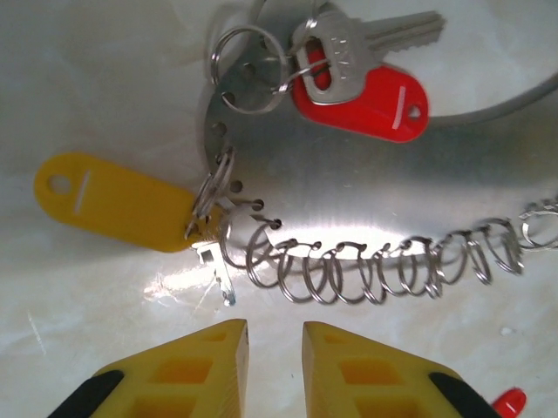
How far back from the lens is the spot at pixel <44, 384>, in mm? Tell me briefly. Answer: Looking through the camera, the spot at pixel <44, 384> is about 120 mm away.
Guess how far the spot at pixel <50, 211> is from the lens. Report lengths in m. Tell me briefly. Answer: The spot at pixel <50, 211> is at a depth of 0.098 m.
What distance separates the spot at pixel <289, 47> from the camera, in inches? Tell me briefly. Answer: The spot at pixel <289, 47> appears at a camera distance of 3.8 in.
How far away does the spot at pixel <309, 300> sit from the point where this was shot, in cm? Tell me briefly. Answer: The depth of the spot at pixel <309, 300> is 13.7 cm.
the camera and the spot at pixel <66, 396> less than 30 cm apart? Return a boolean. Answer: true
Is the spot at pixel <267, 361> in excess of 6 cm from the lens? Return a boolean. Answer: true
